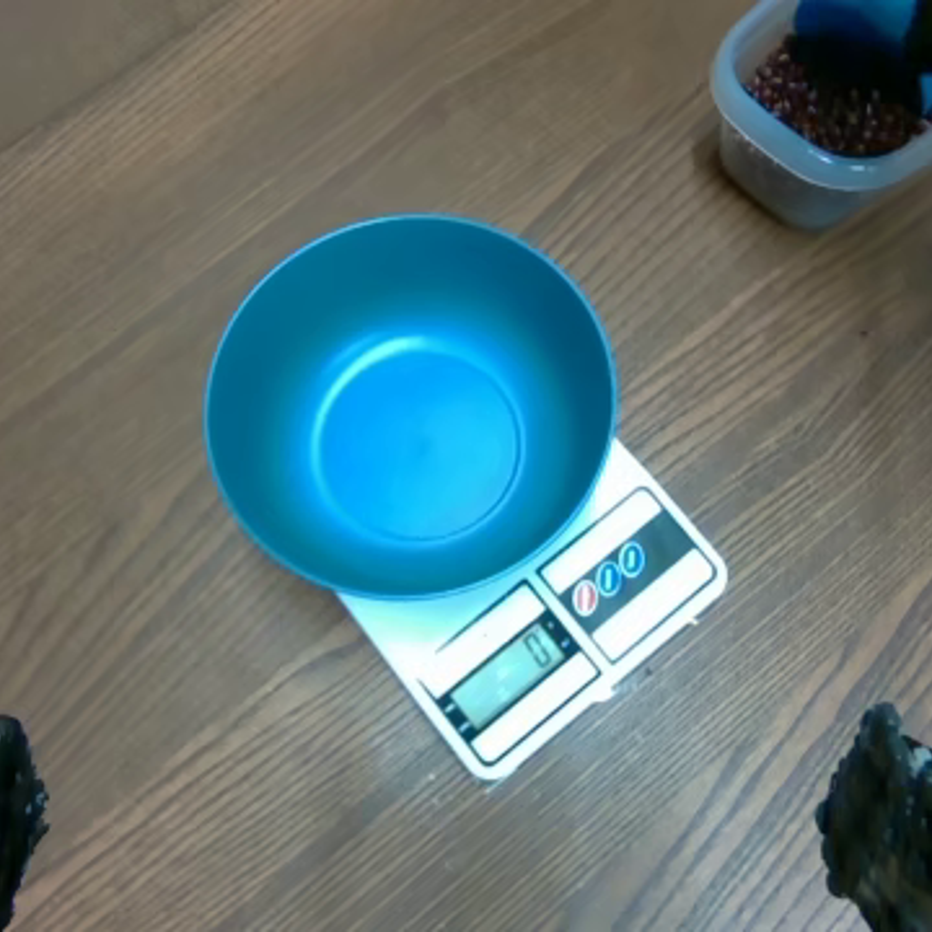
how far is the white scale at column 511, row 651 in front of gripper along the direction its pointing
Reply in plain English.
Roughly 0.240 metres ahead of the tips.
How far is the blue bowl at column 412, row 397 displaced sideways from the gripper fingers? Reply in plain English.
Looks like 0.018 metres left.
With respect to the gripper, is the white scale located on the left or on the right? Reply in plain English.
Looks like right.
Find the distance between the blue bowl and the camera. Reply in plain English.
It's about 0.412 metres away.
